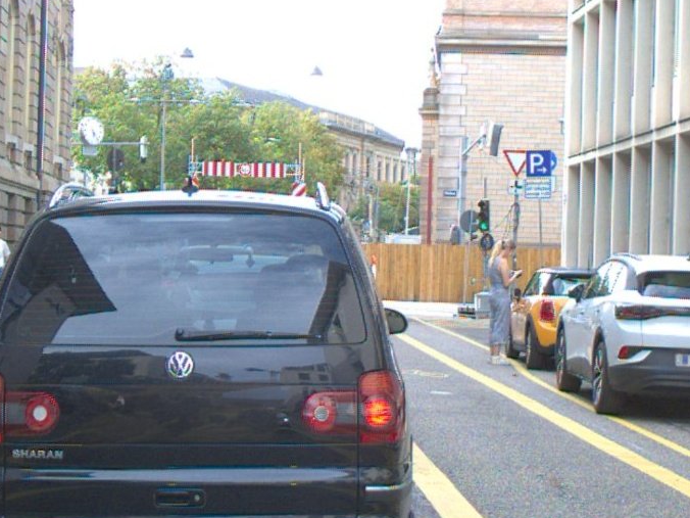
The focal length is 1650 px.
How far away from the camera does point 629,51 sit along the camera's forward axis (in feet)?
129

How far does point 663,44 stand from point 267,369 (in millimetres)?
30773

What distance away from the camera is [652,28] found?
37.4 metres

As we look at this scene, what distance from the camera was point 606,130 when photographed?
41.3 meters

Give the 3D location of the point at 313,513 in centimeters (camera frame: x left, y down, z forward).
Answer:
(11, 86, 582)

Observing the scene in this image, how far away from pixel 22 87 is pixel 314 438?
127 feet

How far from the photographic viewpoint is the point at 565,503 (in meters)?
10.5

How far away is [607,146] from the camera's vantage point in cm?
4024

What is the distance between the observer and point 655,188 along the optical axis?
116ft

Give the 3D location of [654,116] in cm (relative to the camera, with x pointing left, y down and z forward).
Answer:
(-659, -288, 3544)

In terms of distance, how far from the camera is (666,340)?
16.6 metres

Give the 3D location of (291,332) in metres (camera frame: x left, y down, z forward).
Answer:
(0.19, 0.25, 5.87)

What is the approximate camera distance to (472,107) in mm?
64779

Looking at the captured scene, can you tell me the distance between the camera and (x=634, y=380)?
16703mm
